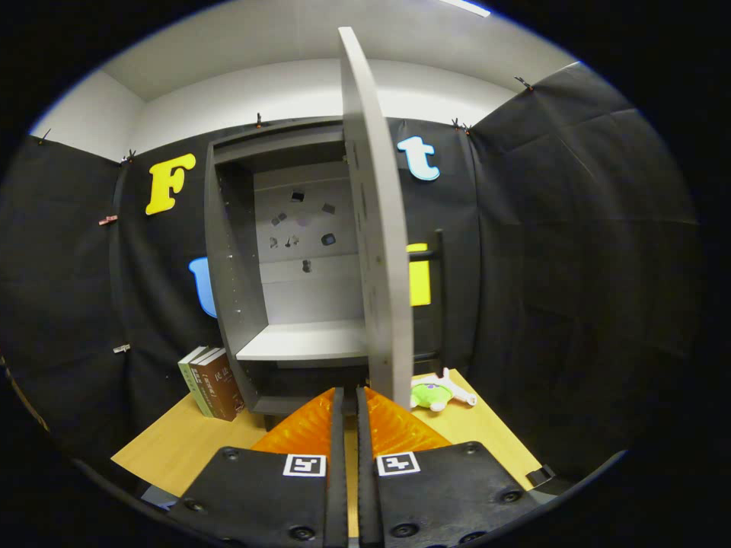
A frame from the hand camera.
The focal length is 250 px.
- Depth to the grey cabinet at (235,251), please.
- 60.3 cm
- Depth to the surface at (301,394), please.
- 60.6 cm
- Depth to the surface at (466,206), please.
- 110.1 cm
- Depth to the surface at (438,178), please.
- 107.3 cm
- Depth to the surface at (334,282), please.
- 79.3 cm
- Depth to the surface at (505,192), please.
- 94.4 cm
